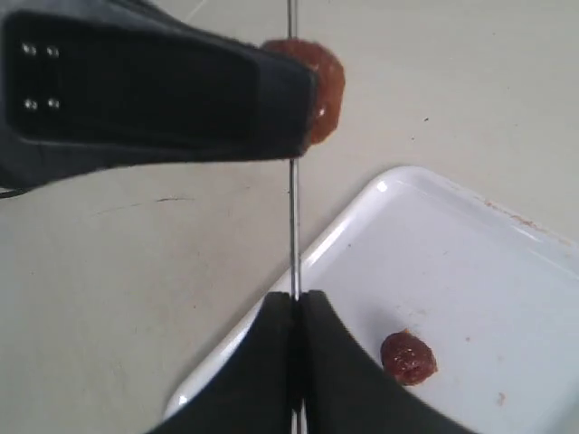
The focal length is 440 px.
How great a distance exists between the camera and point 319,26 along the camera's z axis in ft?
1.728

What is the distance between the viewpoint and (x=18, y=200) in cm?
72.0

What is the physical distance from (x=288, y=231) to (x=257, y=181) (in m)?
0.079

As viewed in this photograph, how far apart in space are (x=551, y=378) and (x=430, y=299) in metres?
0.071

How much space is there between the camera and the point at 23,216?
67.3 cm

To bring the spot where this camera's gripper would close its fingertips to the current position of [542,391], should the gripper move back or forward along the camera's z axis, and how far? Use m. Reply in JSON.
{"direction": "forward", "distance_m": 0.094}

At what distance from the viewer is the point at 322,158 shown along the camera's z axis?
0.394m

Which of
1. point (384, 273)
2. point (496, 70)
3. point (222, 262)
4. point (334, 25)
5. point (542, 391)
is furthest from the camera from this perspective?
point (334, 25)

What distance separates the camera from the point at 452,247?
0.916ft

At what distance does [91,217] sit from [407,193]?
0.407 metres

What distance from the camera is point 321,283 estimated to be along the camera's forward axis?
1.035 ft

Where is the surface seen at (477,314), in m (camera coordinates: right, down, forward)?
(0.105, 0.064, 0.249)

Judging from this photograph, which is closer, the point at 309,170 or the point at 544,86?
the point at 544,86

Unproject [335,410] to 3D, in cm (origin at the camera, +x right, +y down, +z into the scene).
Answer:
(0.7, 3.1, 6.6)

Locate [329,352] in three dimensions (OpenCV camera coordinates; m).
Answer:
(0.008, 0.029, 0.085)

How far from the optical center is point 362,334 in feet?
0.911

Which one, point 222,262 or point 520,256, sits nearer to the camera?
point 520,256

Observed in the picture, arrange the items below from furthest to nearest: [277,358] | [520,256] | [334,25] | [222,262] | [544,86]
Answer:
[334,25]
[222,262]
[544,86]
[520,256]
[277,358]

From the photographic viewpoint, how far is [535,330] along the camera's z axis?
230 mm

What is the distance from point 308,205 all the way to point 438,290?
13.5 centimetres

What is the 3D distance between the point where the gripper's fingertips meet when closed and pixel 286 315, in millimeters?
21

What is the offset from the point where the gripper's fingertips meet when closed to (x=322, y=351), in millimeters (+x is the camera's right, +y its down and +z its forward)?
(5, -5, -35)

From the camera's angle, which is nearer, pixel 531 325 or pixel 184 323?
pixel 531 325

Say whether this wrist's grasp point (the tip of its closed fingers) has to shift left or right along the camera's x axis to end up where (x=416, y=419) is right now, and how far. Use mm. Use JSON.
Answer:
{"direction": "right", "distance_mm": 16}

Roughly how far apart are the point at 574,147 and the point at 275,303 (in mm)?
253

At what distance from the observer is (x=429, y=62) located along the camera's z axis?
1.284 feet

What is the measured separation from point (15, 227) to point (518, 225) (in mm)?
672
